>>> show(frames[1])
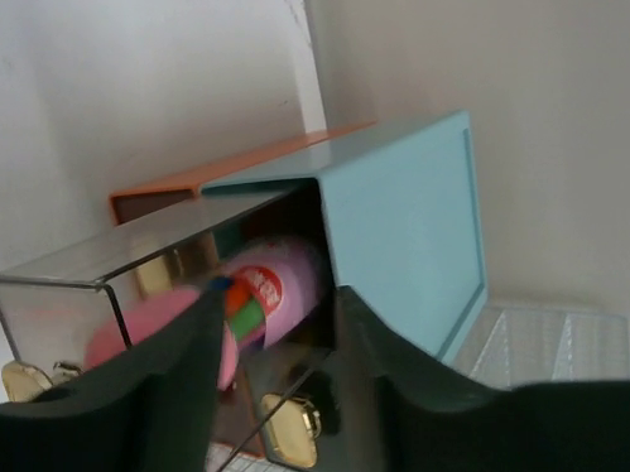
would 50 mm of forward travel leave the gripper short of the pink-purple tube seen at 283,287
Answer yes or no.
No

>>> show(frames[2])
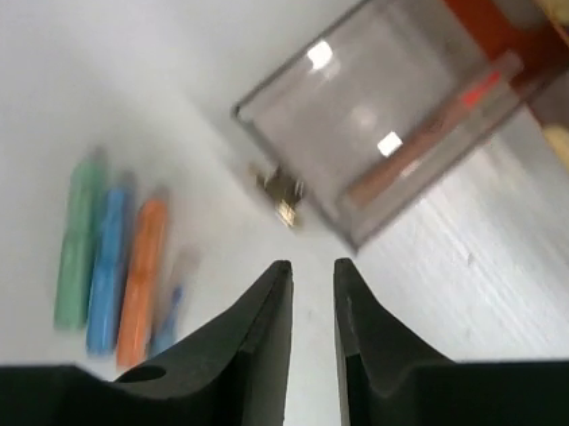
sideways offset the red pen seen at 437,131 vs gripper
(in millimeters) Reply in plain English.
Best guess: 63 mm to the right.

